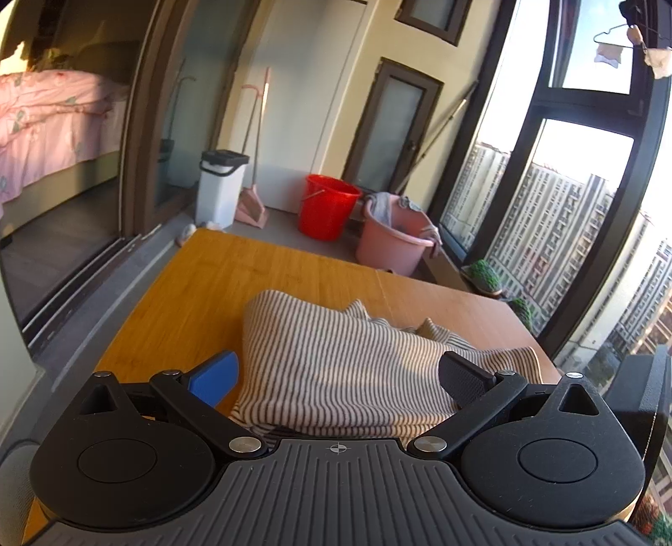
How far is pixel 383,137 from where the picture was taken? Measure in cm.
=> Approximately 187.4 cm.
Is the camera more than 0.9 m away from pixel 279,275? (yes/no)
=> no
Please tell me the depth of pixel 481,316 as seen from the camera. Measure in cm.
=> Looks like 45.0 cm.
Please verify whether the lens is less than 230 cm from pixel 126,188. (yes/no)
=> yes
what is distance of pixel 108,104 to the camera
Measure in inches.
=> That's 43.7 in.
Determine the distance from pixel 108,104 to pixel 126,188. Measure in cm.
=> It's about 66.4 cm.
